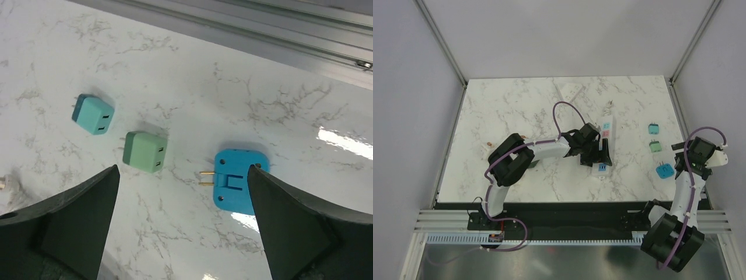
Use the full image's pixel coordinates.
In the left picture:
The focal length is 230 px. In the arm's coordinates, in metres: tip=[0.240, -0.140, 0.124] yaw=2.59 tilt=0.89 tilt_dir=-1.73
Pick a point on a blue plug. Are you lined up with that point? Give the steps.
Blue plug: at (242, 179)
Spot straight below the gripper: (223, 154)
Error right in the picture ≈ 0.019 m
Error up in the picture ≈ -0.025 m
Picture right, in the arm's axes = (cos(yaw), sin(yaw)) = (cos(2.59), sin(2.59)) = (-0.852, 0.524)
Picture up, in the arm's axes = (-sin(yaw), cos(yaw)) = (-0.524, -0.852)
Move = error right × picture right + error up × picture up = 0.019 × (-0.852, 0.524) + (-0.025) × (-0.524, -0.852) = (-0.003, 0.031) m
Target = tip + move = (0.240, -0.140) + (-0.003, 0.031) = (0.237, -0.109) m
Length of the move = √((-0.003)² + 0.031²) = 0.031 m
Lined up (within 0.02 m)? 0.031 ≥ 0.02, so no
